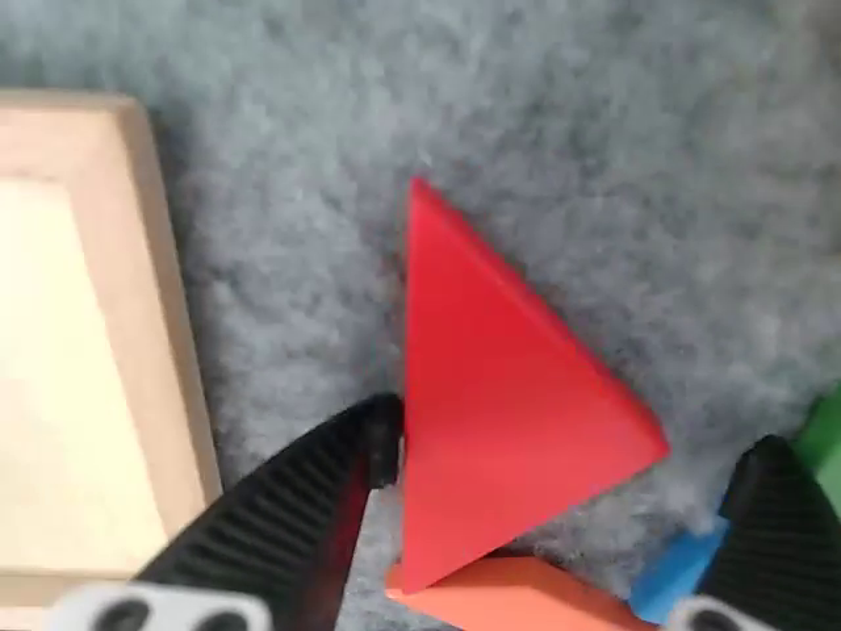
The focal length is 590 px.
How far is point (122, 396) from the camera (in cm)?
11.7
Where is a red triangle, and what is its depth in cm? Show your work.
Pixel: (506, 409)
Edges: (405, 385), (626, 389)
Size in pixels = √((626 − 405)² + (389 − 385)²) = 221 px
Real size ≈ 4.1 cm
Depth = focal length × real size ÷ size in pixels = 590 × 4.1 ÷ 221 = 10.9 cm
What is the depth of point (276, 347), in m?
0.112
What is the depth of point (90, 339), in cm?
11.0
